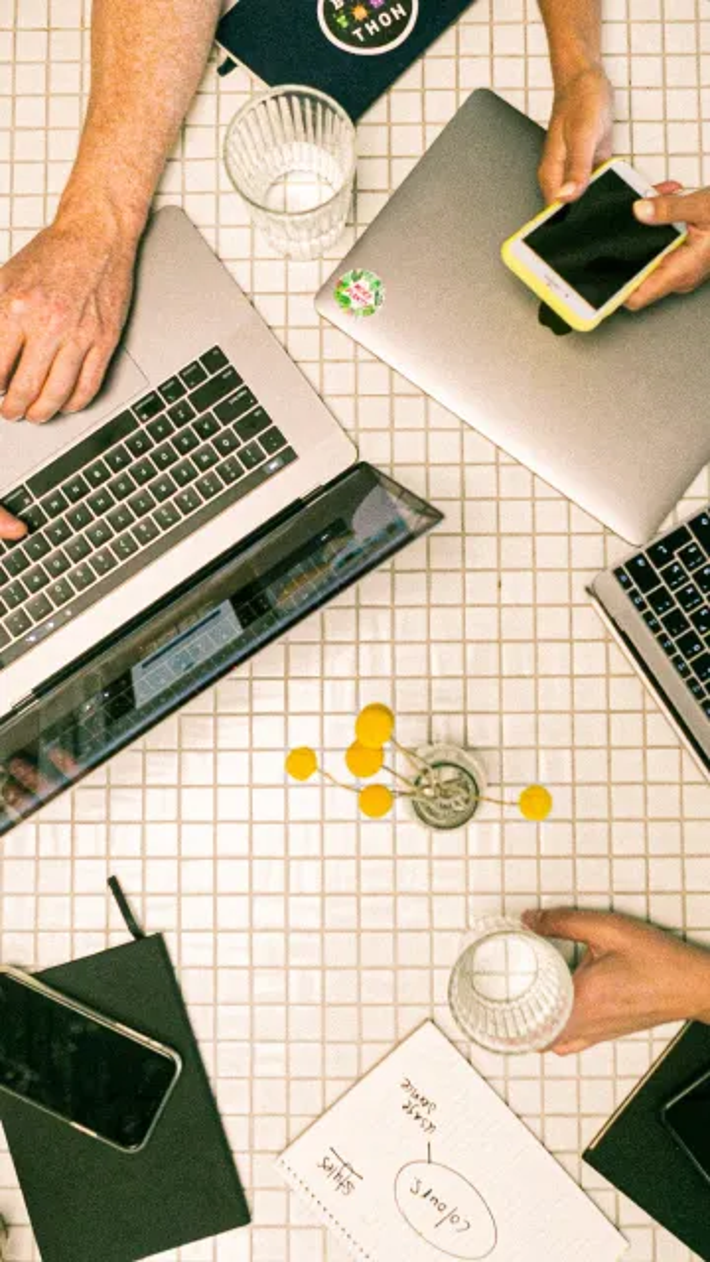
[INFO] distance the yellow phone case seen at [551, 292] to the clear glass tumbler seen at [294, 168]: 20.3 cm.
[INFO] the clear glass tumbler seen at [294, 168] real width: 8.3 cm.
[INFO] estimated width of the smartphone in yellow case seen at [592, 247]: 7.6 cm.
